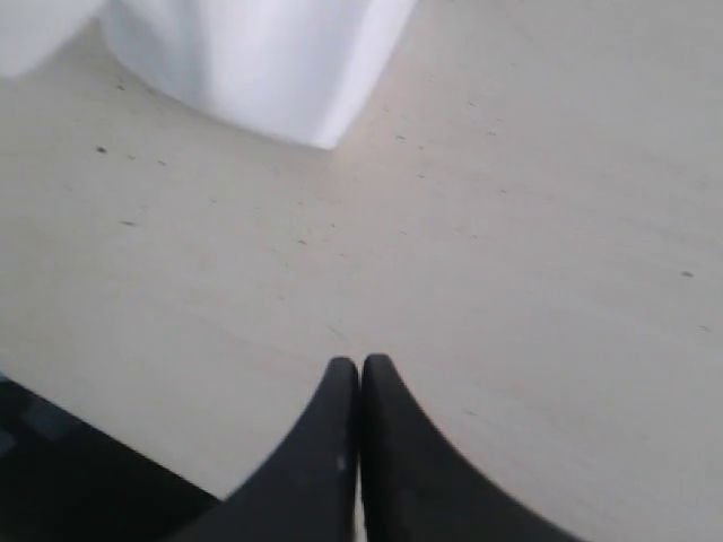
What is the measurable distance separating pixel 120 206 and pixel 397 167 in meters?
0.181

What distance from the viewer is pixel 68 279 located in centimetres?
36.3

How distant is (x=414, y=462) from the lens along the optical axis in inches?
3.01

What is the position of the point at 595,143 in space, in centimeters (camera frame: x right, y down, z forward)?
(12.9, -5.4, 30.6)

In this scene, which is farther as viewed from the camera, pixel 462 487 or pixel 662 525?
pixel 662 525

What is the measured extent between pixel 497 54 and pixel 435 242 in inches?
4.49

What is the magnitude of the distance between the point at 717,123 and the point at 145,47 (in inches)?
11.98

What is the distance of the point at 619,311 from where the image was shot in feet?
0.961

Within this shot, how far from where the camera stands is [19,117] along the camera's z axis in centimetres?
38.4

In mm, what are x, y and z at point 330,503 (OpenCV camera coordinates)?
(-3, 31, 66)

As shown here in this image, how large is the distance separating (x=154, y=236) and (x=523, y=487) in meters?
0.260

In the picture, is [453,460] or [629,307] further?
[629,307]

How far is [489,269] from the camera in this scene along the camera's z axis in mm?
309

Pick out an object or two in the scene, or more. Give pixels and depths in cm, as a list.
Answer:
- pale table (508, 226): 31.0 cm

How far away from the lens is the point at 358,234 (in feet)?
1.072

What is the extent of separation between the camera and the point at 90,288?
359mm

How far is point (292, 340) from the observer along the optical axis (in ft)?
1.074
